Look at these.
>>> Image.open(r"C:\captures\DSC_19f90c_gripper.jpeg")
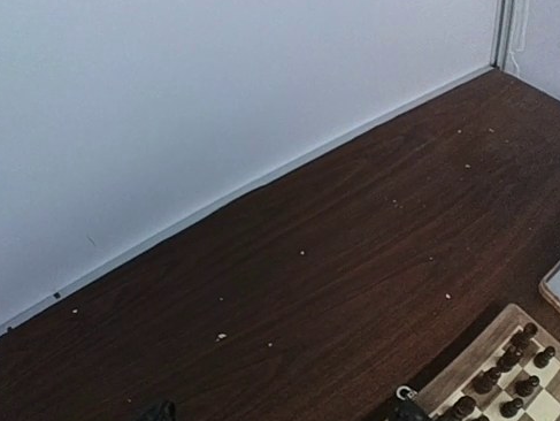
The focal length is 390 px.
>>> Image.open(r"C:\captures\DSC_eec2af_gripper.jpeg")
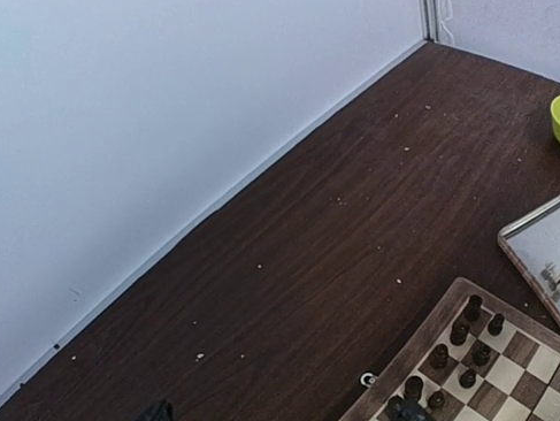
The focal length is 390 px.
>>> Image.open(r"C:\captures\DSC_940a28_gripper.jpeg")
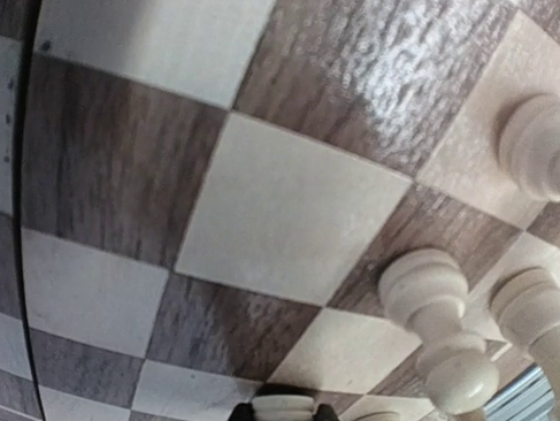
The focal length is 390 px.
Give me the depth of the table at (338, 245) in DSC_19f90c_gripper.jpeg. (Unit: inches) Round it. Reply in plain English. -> 18 inches from the camera.
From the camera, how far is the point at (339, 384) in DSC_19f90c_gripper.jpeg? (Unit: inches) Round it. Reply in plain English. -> Roughly 14 inches from the viewpoint.
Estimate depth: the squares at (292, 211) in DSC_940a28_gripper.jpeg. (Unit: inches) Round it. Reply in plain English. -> It's 2 inches away.
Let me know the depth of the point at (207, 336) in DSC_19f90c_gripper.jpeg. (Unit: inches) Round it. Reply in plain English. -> Roughly 16 inches from the viewpoint.
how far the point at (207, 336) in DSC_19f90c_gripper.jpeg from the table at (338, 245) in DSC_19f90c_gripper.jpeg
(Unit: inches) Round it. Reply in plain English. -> I'd say 7 inches.
